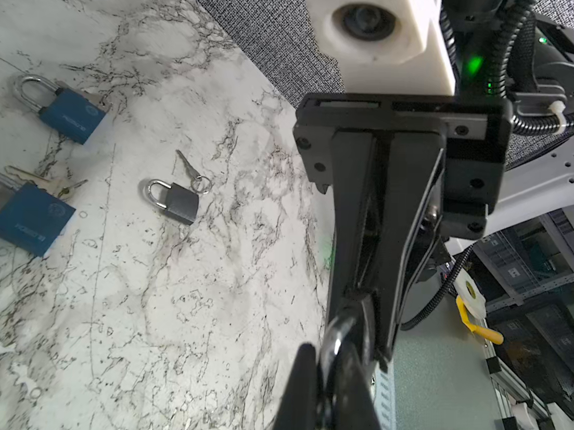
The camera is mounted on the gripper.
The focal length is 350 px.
After a horizontal mirror of the image, is the smaller blue padlock at x=73, y=114 found to the left or right of the dark grey padlock at x=180, y=205? -> Right
Were the photo printed and hung upside down on a wall, which of the dark grey padlock at x=180, y=205 or the smaller blue padlock at x=73, y=114 would be seen nearer the ceiling? -> The dark grey padlock
Shove the dark grey padlock at x=180, y=205 toward the smaller blue padlock at x=73, y=114: does it go right or left in this picture? -> Left
The larger blue padlock at x=32, y=218 should sit in the middle of the final image. Trimming is not allowed, only adding canvas: which side, left or right? -> Left
Suppose the picture is drawn on a screen starting at its bottom row. Which shows up first, the smaller blue padlock at x=73, y=114 or the larger blue padlock at x=32, y=218? -> The larger blue padlock
